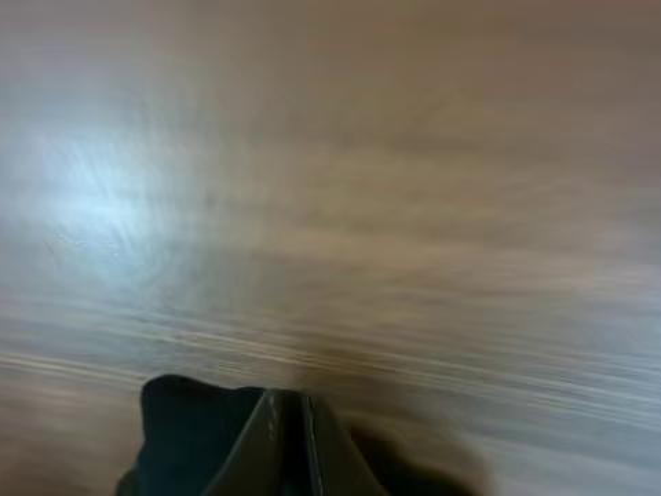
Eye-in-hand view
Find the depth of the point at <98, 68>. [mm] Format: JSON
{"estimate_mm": 166}
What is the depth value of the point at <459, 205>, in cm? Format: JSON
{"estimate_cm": 15.7}
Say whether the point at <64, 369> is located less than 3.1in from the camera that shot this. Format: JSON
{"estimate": false}
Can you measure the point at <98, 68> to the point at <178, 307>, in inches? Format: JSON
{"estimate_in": 3.8}
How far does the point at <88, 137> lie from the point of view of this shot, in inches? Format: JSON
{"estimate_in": 6.6}
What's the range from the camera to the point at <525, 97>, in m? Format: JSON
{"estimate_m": 0.153}
